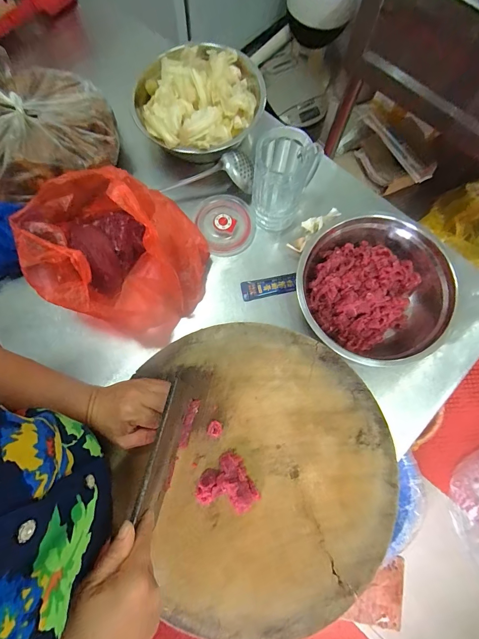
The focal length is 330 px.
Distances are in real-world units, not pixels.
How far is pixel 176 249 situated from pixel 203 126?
0.222 metres

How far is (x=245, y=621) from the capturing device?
36.6 cm

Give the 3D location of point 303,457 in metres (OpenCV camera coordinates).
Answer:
(0.084, 0.183, 0.423)

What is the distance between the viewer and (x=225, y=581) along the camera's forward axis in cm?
37.9

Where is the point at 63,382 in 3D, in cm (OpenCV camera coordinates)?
(-20.7, 7.4, 37.5)

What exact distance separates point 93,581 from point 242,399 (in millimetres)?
251

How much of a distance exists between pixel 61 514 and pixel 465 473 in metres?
1.380

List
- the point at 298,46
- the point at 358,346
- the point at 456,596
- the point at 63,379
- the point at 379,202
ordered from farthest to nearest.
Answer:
1. the point at 298,46
2. the point at 456,596
3. the point at 379,202
4. the point at 358,346
5. the point at 63,379

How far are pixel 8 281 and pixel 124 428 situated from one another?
336 mm

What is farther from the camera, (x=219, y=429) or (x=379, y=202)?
(x=379, y=202)

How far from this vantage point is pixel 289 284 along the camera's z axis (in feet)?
1.680

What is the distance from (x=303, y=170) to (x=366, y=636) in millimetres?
1520

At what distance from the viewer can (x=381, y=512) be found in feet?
1.295

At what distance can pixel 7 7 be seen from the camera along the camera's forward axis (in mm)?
590

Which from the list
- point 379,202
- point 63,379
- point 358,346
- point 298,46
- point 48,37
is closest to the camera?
point 63,379

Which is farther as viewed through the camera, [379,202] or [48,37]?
[48,37]

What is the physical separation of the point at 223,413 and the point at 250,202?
0.343 metres

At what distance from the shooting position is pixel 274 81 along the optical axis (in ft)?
4.495

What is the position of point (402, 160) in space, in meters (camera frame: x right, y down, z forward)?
(0.568, -0.552, 1.186)

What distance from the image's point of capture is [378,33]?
0.846 metres

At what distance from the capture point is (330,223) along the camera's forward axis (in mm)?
483

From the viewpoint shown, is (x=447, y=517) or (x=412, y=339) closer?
(x=412, y=339)

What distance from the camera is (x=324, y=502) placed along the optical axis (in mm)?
409
